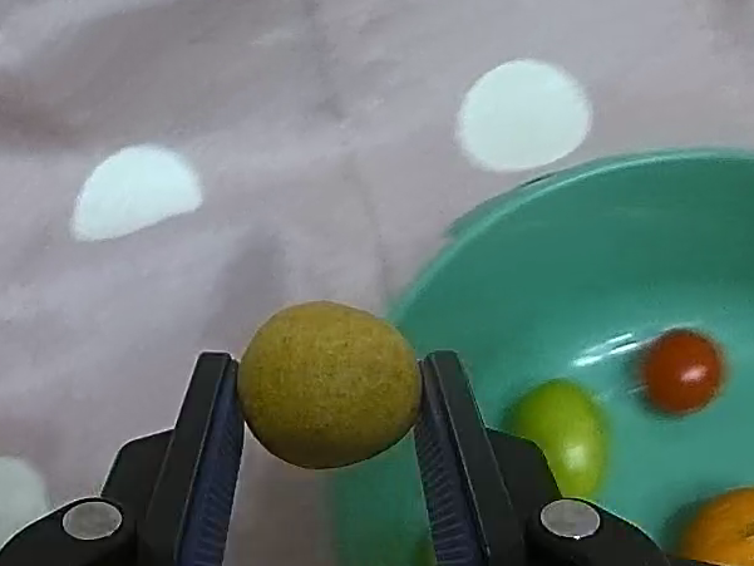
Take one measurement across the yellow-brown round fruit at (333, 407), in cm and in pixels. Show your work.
Real size ≈ 2.5 cm
Edge pixels: (310, 303), (346, 466)
Size in the image = sqrt((346 - 310)^2 + (466 - 303)^2) = 167 px
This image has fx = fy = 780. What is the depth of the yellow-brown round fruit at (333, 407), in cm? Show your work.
Depth = focal length * real size / size in the image = 780 * 2.5 / 167 = 11.7 cm
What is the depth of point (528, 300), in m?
0.252
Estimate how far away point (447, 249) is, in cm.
23.2
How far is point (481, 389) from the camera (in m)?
0.255
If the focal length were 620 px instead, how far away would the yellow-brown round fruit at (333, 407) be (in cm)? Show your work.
Depth = focal length * real size / size in the image = 620 * 2.5 / 167 = 9.3 cm
